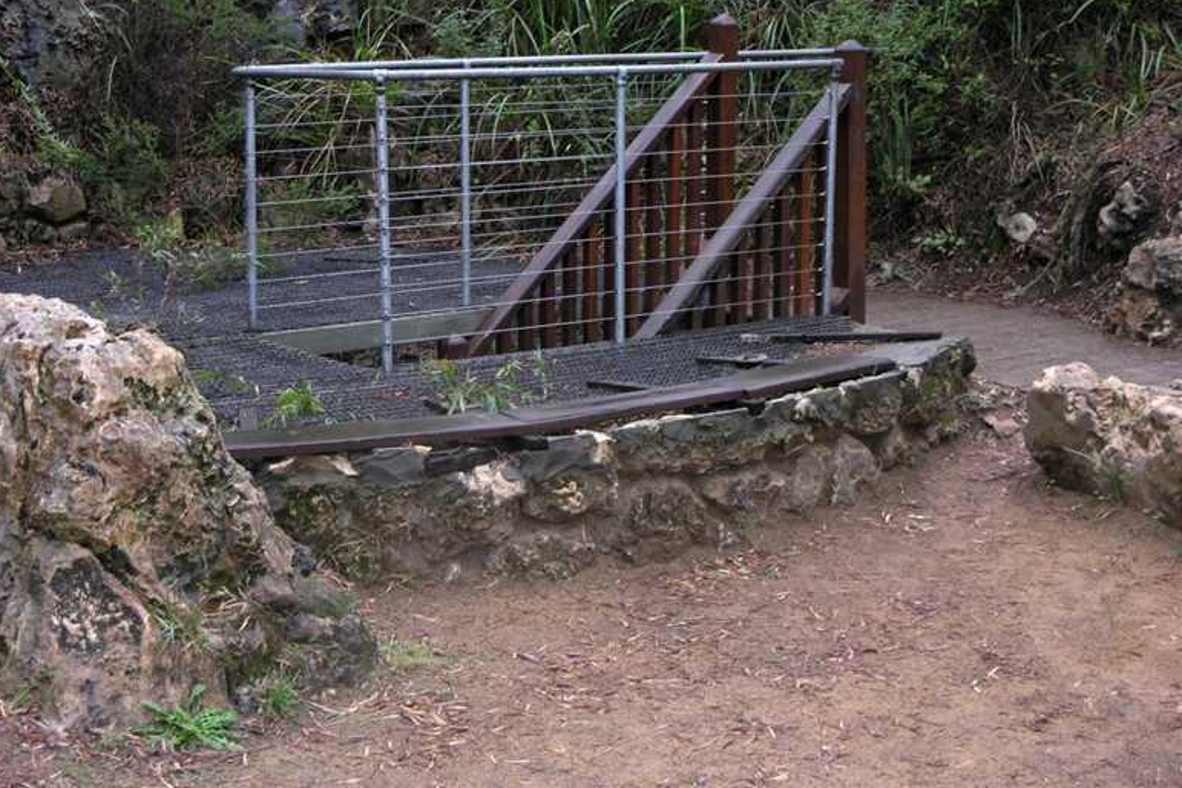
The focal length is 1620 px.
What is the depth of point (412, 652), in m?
4.465
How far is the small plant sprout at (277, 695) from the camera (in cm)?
395.7
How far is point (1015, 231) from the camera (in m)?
8.688
